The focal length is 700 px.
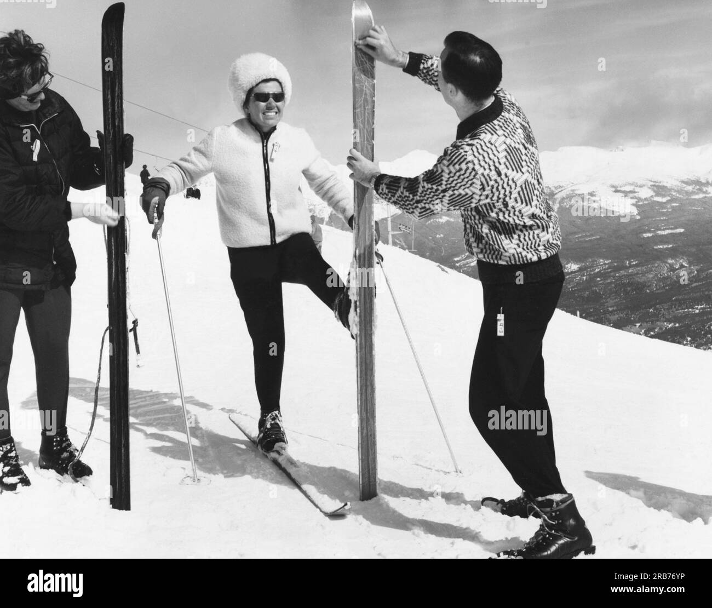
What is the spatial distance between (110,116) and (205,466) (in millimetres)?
1806

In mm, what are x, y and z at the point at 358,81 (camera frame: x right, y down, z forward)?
(10, -930, 2951)

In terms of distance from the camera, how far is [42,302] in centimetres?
313

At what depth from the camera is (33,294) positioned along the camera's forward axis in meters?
3.12

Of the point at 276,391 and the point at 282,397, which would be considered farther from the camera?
the point at 282,397

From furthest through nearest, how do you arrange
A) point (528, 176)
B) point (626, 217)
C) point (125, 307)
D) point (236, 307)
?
point (236, 307) > point (626, 217) > point (125, 307) > point (528, 176)

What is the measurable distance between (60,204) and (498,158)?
182 centimetres

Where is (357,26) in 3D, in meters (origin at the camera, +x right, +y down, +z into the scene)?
(0.01, -1.15, 2.93)

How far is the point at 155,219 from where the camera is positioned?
123 inches

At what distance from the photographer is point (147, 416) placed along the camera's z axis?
470cm

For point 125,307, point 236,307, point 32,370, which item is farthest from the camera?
point 236,307

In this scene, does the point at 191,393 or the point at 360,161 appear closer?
the point at 360,161

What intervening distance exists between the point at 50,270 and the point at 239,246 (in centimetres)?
86

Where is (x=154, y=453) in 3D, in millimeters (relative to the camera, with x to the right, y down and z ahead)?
(-1102, 820, 3859)

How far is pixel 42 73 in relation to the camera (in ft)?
9.52

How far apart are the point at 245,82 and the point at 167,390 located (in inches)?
117

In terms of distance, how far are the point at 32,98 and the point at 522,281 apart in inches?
84.1

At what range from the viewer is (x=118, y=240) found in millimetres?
2879

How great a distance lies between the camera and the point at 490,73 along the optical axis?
2385mm

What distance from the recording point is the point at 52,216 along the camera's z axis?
2.93 meters

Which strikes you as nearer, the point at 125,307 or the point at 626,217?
the point at 125,307

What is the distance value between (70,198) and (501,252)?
1521 cm
